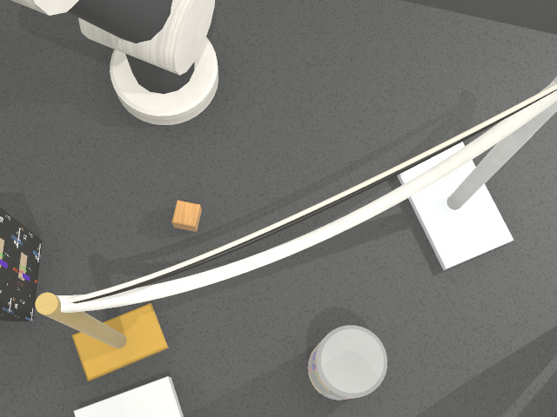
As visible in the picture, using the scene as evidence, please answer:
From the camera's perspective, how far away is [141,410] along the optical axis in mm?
732

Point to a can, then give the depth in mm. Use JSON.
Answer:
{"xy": [347, 363], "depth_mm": 661}

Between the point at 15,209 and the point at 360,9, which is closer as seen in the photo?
the point at 15,209

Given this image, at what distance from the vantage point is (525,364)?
78.6cm

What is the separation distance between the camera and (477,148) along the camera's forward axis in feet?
1.937

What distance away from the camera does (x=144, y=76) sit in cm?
78.6

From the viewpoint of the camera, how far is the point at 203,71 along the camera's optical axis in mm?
832

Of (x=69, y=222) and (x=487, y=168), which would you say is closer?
(x=487, y=168)

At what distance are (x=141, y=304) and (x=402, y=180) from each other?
0.325m

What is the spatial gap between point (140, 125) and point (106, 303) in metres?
0.339

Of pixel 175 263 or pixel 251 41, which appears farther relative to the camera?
pixel 251 41

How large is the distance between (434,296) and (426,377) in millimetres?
89

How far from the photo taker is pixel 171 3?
67.0 centimetres

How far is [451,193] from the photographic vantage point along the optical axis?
821 mm

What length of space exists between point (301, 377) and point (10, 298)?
1.018ft

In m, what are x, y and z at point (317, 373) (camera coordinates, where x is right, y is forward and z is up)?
(0.036, 0.672, -0.154)

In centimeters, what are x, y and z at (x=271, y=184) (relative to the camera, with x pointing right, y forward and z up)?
(-0.9, 83.4, 2.8)

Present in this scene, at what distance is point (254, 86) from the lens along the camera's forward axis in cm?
86.7
